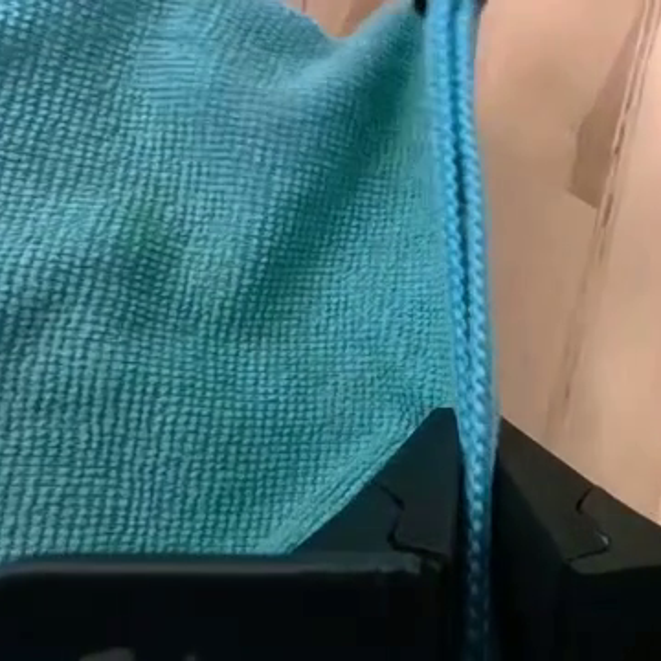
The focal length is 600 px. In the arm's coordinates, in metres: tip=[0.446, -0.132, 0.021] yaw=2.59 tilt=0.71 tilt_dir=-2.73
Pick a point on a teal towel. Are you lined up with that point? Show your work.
Teal towel: pixel (123, 276)
Where the gripper would land if lowered vertically: (428, 443)
Offset right in the image ≈ -0.061 m
Offset up in the image ≈ 0.030 m
Image right, in the arm's axes = (cos(yaw), sin(yaw)) = (cos(2.59), sin(2.59)) = (-0.852, 0.524)
Image up, in the arm's axes = (-sin(yaw), cos(yaw)) = (-0.524, -0.852)
Move = offset right × image right + offset up × image up = -0.061 × (-0.852, 0.524) + 0.030 × (-0.524, -0.852) = (0.036, -0.058) m
Goal = tip + move = (0.446, -0.132) + (0.036, -0.058) = (0.482, -0.190) m
Length of the move = √(0.036² + (-0.058)²) = 0.068 m
Lined up (within 0.02 m)? 0.068 ≥ 0.02, so no
